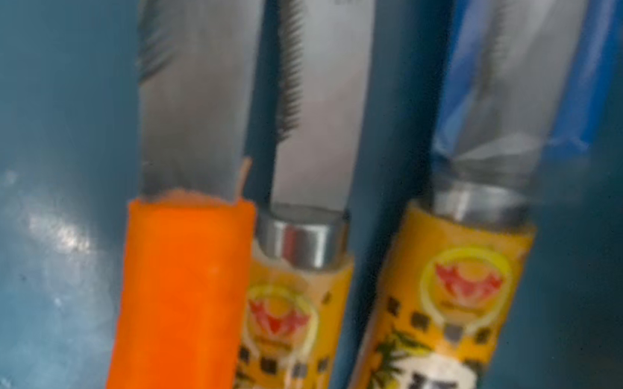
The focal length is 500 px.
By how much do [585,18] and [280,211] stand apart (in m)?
0.055

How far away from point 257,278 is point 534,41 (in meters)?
0.058

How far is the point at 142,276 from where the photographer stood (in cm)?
6.2

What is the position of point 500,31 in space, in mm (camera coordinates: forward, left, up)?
(96, -28, 25)

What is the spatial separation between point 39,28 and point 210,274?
0.058m

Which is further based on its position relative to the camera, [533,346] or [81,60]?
[533,346]

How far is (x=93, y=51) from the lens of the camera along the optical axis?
89mm

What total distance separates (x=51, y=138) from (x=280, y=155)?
0.046 metres

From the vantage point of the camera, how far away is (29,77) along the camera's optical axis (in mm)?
87

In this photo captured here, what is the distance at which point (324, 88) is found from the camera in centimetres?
9.0

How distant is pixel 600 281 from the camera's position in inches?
4.27

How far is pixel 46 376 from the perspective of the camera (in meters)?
0.110

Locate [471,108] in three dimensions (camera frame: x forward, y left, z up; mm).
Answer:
(100, -25, 14)

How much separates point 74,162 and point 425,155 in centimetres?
6.8

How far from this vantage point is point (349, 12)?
0.086 meters

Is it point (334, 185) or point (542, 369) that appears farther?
point (542, 369)

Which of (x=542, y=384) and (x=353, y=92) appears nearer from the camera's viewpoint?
(x=353, y=92)

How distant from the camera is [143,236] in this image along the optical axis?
0.061m

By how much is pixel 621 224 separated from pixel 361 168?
0.042 m

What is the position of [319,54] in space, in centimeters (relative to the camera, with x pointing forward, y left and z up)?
(8.8, 0.0, 2.2)

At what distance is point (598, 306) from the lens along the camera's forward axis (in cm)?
10.8
